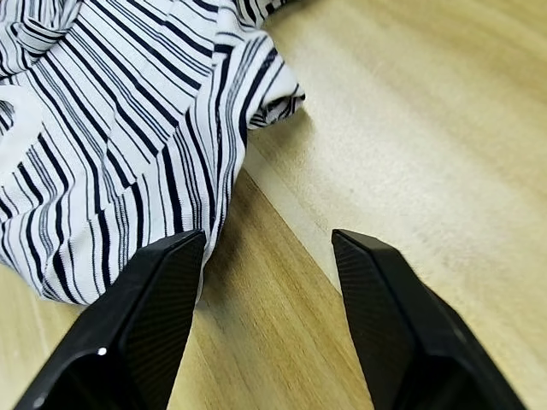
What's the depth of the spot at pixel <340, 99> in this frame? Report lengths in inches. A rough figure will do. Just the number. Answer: 5
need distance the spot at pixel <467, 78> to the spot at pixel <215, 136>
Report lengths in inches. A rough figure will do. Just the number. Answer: 4
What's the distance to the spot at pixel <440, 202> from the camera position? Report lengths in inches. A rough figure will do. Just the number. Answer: 4
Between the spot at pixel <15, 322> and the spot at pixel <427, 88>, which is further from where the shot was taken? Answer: spot at pixel <15, 322>
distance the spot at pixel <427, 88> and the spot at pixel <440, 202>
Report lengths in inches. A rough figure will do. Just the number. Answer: 2
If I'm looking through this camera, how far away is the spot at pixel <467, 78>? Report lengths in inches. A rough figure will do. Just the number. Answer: 4
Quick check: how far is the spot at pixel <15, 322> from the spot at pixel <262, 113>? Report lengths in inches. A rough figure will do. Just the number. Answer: 8
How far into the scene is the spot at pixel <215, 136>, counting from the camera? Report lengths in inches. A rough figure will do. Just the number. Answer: 5
